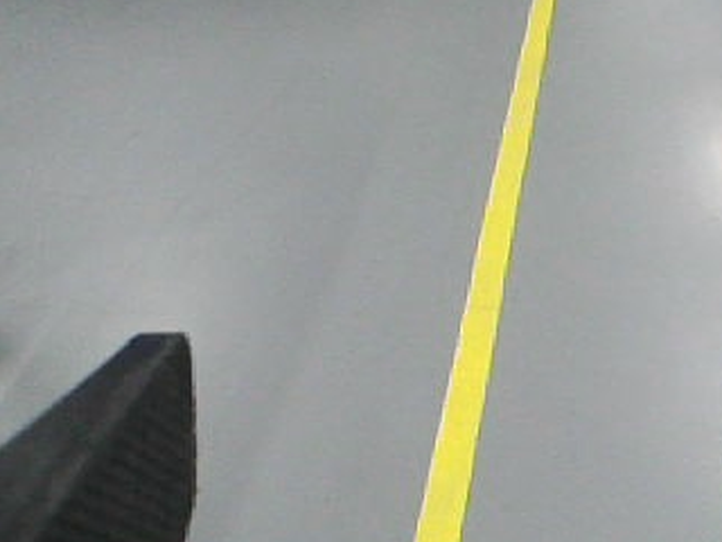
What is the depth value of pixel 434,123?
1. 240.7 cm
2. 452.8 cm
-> 1. 240.7 cm
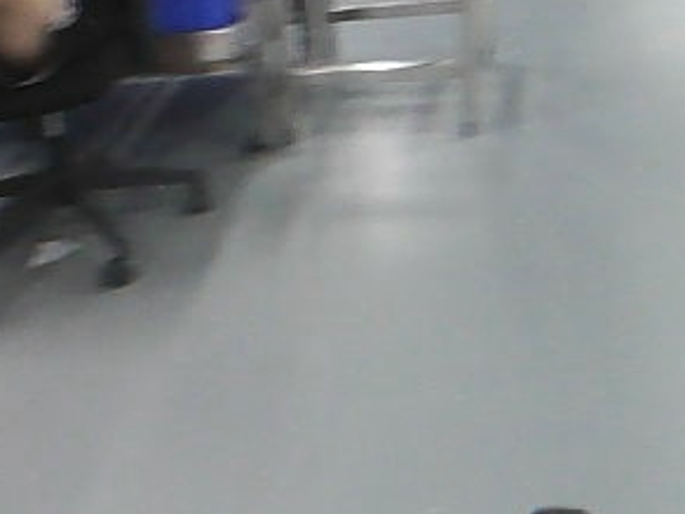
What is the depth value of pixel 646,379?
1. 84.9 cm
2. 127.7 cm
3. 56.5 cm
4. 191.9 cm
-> 4. 191.9 cm
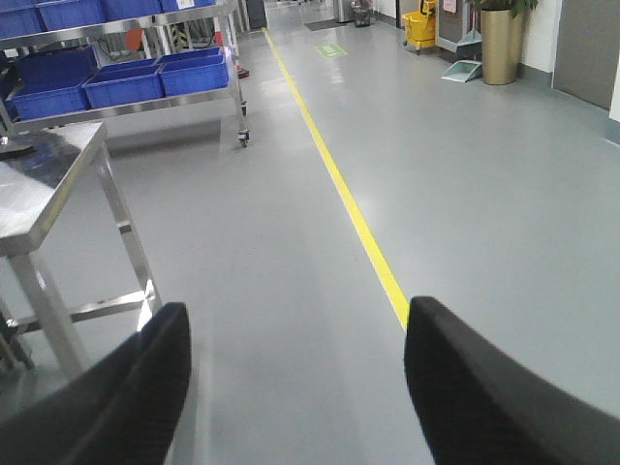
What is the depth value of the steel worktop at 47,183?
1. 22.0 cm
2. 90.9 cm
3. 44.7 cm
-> 2. 90.9 cm
